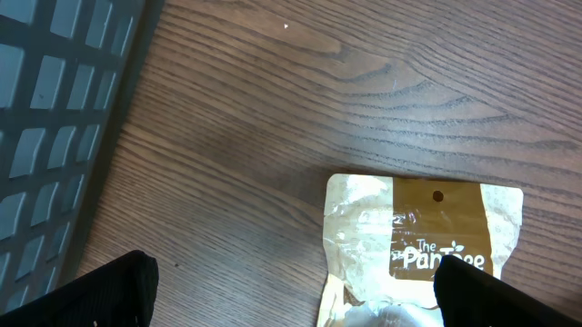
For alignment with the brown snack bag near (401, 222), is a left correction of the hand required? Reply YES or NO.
NO
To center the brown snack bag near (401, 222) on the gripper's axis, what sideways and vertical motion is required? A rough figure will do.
right by 7 centimetres, then down by 4 centimetres
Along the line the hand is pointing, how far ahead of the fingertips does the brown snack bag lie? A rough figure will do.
8 centimetres
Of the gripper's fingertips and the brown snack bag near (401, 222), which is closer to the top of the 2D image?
the brown snack bag near (401, 222)
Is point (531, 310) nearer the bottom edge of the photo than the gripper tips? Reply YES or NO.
YES
